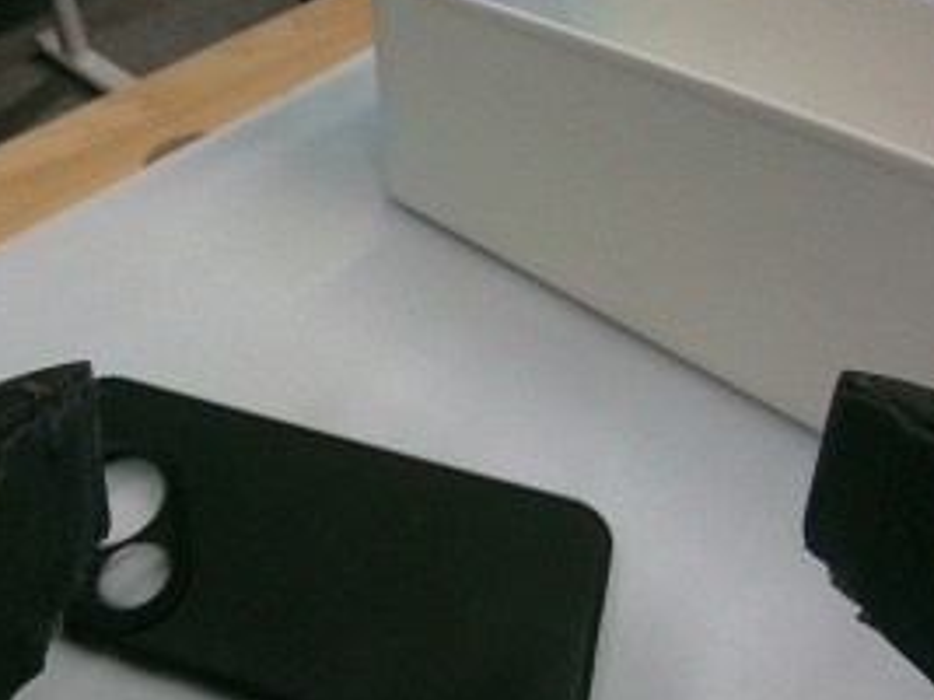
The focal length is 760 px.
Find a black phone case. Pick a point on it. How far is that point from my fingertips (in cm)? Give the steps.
Where the fingertips would meet: pixel (449, 422), depth ≈ 11.4 cm
Black phone case: pixel (344, 589), depth ≈ 19.0 cm
Forward = object depth − fingertip depth = 19.0 − 11.4 = 7.6 cm
Right of the fingertips ≈ -2.0 cm
Down from the fingertips ≈ 4.7 cm
Straight-line distance = √(forward² + right² + down²) = √(7.6² + (-2.0)² + 4.7²) = 9.2 cm
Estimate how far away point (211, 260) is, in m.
0.29
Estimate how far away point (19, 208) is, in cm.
34.1
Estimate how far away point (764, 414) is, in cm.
23.9
